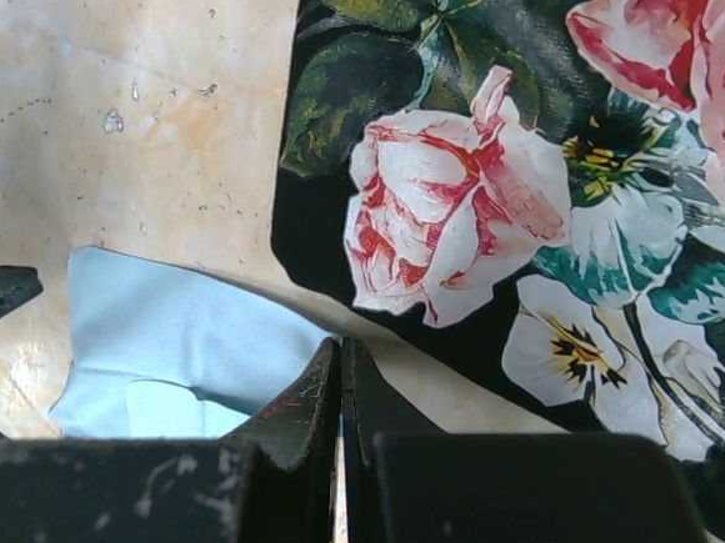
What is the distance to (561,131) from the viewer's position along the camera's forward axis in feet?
0.329

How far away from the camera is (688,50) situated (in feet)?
0.295

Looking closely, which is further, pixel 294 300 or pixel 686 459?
pixel 294 300

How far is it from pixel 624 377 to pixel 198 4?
6.22 inches

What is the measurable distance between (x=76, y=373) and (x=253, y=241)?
0.108 m

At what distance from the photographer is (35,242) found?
0.199 m

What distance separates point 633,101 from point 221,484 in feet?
0.323

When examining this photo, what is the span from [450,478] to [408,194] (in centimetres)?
8.9

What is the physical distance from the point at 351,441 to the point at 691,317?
72 mm

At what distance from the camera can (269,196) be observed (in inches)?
6.07

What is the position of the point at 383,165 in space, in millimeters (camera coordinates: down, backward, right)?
(-25, -118, 5)

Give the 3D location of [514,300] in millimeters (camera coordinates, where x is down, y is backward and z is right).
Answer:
(6, -109, 34)

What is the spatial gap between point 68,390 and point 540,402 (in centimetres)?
19.4

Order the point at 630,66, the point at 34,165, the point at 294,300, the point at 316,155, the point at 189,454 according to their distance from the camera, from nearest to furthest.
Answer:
the point at 189,454 → the point at 630,66 → the point at 316,155 → the point at 294,300 → the point at 34,165

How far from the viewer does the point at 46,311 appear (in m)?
0.203

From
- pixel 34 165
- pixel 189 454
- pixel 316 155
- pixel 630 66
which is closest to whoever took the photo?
pixel 189 454

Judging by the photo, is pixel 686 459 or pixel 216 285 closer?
pixel 686 459

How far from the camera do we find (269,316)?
160 mm

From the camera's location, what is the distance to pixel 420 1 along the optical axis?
10.6cm

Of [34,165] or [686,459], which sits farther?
[34,165]

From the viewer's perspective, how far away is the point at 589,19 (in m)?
0.093

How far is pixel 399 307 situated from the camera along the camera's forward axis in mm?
117

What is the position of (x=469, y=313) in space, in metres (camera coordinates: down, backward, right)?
(0.010, -0.111, 0.024)
